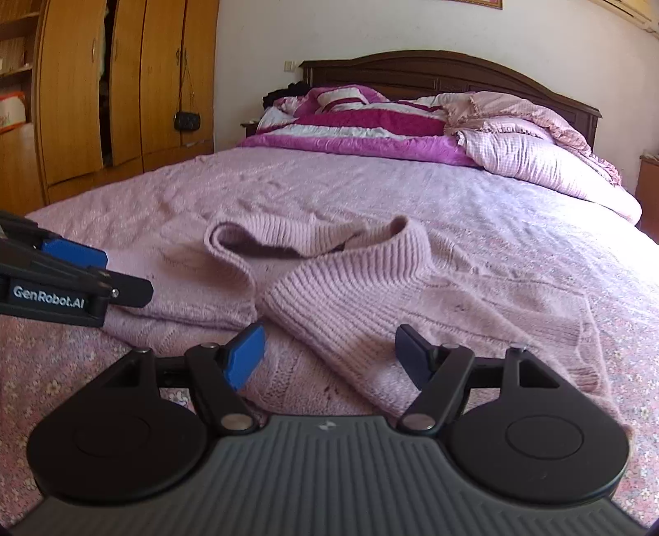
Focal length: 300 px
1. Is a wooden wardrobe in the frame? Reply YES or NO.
YES
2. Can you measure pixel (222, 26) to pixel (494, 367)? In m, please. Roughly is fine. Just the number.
3.08
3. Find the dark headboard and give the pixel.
(433, 70)
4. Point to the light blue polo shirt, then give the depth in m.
no light blue polo shirt in view
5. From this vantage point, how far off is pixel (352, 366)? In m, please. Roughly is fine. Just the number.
0.15
